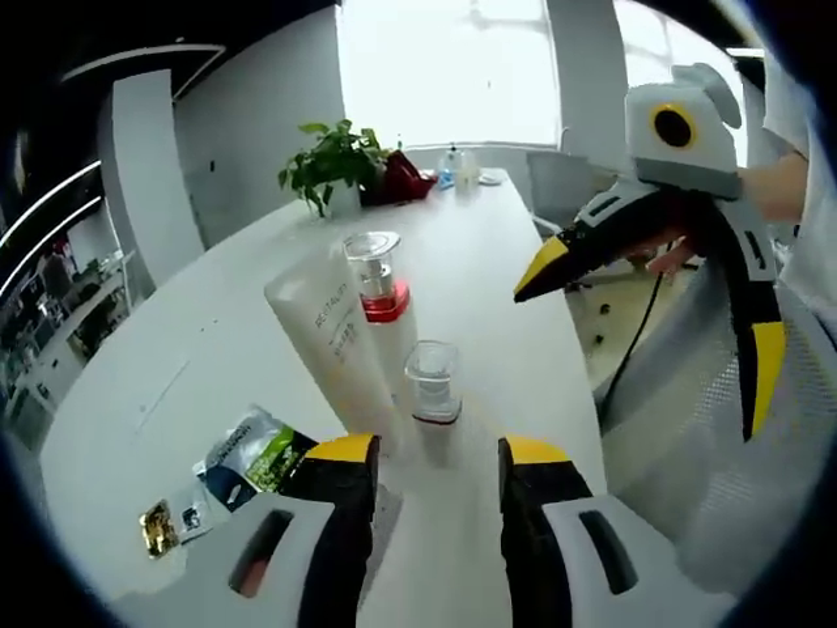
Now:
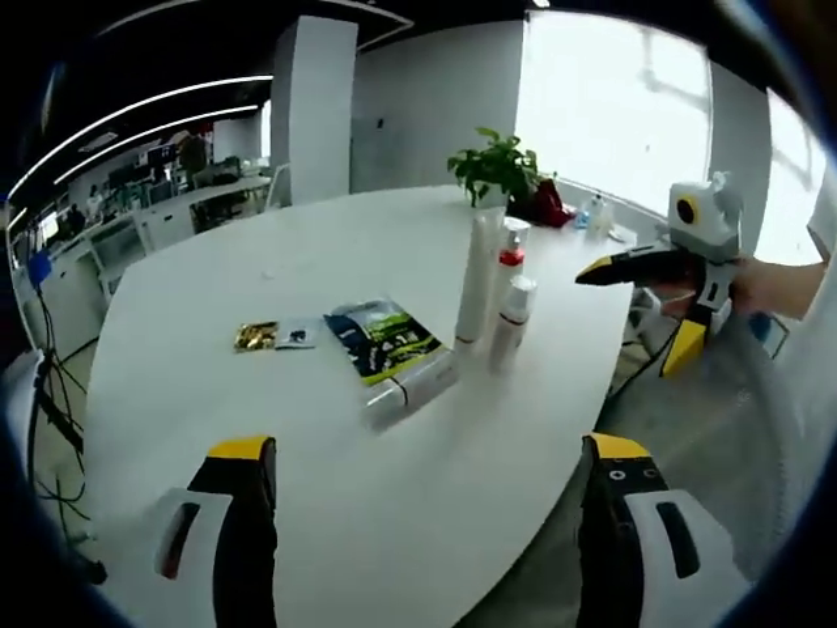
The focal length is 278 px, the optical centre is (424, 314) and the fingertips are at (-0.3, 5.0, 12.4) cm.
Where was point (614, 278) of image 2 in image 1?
[578, 271]
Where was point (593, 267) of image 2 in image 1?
[538, 268]
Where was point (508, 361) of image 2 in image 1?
[454, 452]
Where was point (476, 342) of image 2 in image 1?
[397, 444]
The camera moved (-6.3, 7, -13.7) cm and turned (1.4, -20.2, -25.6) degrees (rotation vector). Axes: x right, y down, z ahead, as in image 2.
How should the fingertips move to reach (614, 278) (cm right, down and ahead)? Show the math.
Same point in image 1: (578, 271)
Lens distortion: too large to triangulate
Estimated depth ≈ 24.8 cm
Right of the camera ≈ 20.6 cm
Down from the camera ≈ -3.9 cm
Offset = (right, down, depth) − fingertips = (20.6, -3.9, 24.8) − (-0.3, 5.0, 12.4) = (20.9, -8.9, 12.4) cm
Is that point where the fingertips would close? no
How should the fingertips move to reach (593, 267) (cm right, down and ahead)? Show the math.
Same point in image 1: (538, 268)
Lens distortion: too large to triangulate
Estimated depth ≈ 25.8 cm
Right of the camera ≈ 18.3 cm
Down from the camera ≈ -5.0 cm
Offset = (right, down, depth) − fingertips = (18.3, -5.0, 25.8) − (-0.3, 5.0, 12.4) = (18.6, -10.0, 13.4) cm
Is that point where the fingertips would close? no
